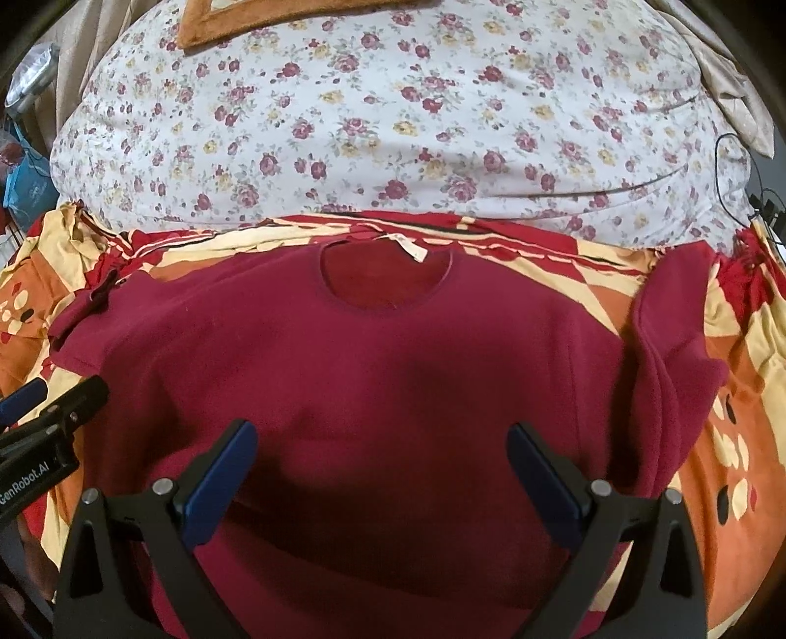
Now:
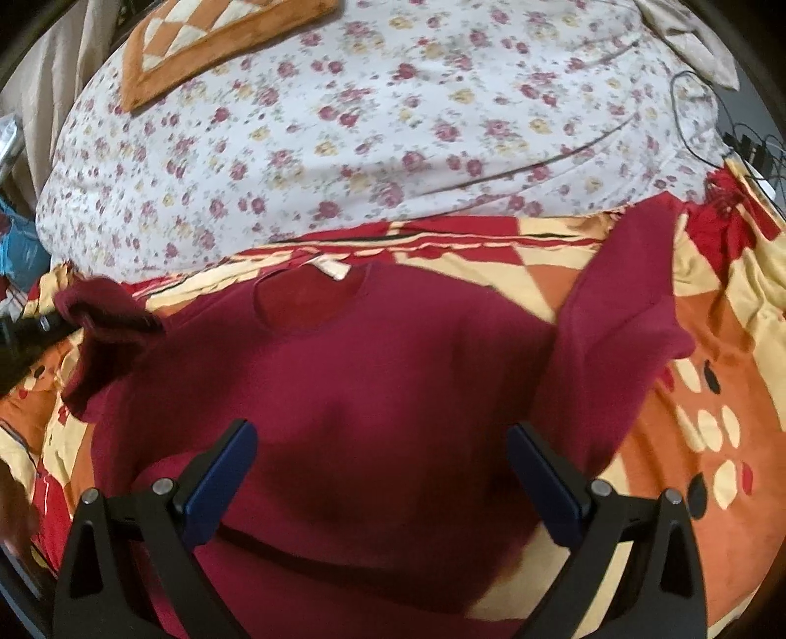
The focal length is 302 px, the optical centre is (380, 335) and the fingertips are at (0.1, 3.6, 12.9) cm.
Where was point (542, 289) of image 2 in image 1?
[605, 308]
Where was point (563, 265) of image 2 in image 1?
[617, 290]
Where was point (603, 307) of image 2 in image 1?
[656, 334]
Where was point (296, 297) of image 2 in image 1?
[368, 270]
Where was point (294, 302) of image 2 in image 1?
[365, 275]
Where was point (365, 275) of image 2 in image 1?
[449, 261]
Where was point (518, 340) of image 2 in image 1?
[601, 350]
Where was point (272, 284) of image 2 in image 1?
[341, 253]
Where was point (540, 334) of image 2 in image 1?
[617, 349]
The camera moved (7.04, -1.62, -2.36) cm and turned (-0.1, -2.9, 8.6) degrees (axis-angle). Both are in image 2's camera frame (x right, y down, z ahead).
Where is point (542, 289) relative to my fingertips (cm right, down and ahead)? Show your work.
Match in image 1: (605, 308)
Lens distortion: too large to triangulate
Depth ≈ 23.0 cm
Right of the camera ≈ 13.9 cm
Down from the camera ≈ -4.0 cm
From the fingertips = (right, down, depth) − fingertips = (13.9, -4.0, 23.0) − (0.1, 3.6, 12.9) = (13.8, -7.6, 10.1) cm
Is that point where the fingertips would close? no
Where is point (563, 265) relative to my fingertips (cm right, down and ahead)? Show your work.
Match in image 1: (617, 290)
Lens distortion: too large to triangulate
Depth ≈ 25.1 cm
Right of the camera ≈ 18.0 cm
Down from the camera ≈ -6.9 cm
From the fingertips = (right, down, depth) − fingertips = (18.0, -6.9, 25.1) − (0.1, 3.6, 12.9) = (17.9, -10.5, 12.2) cm
Is that point where the fingertips would close? no
